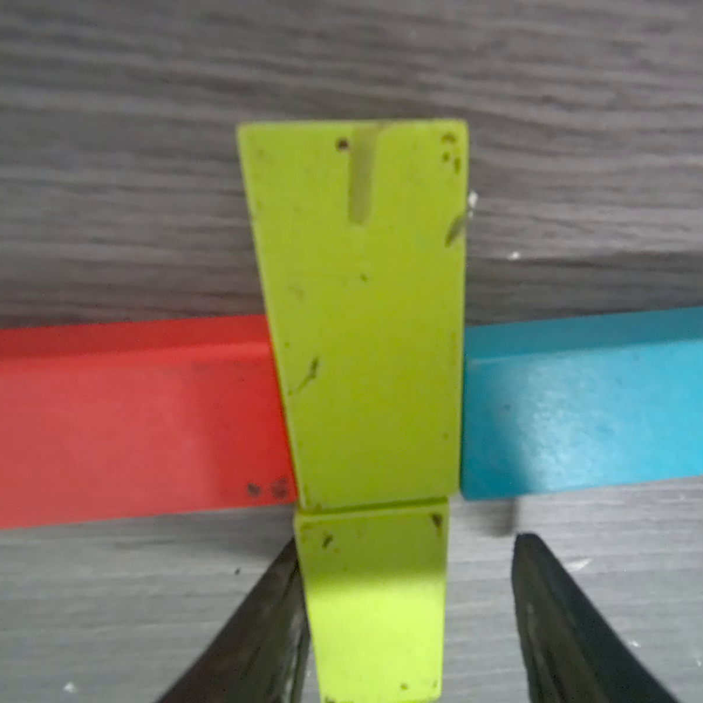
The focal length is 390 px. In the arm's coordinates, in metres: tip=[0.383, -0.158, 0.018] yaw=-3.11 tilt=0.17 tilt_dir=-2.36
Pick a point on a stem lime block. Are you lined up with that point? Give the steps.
Stem lime block: at (375, 603)
Where the gripper would land: (407, 561)
Gap right in the picture ≈ -0.009 m
Gap up in the picture ≈ 0.003 m
Picture right, in the arm's axes = (cos(yaw), sin(yaw)) = (cos(-3.11), sin(-3.11)) = (-1.000, -0.032)
Picture up, in the arm's axes = (-sin(yaw), cos(yaw)) = (0.032, -1.000)
Move = gap right * picture right + gap up * picture up = -0.009 * (-1.000, -0.032) + 0.003 * (0.032, -1.000) = (0.009, -0.003) m
New position = tip + move = (0.383, -0.158) + (0.009, -0.003) = (0.392, -0.161) m
Distance to move = sqrt(0.009^2 + (-0.003)^2) = 0.009 m
Lined up (within 0.02 m)? 0.009 < 0.02, so yes
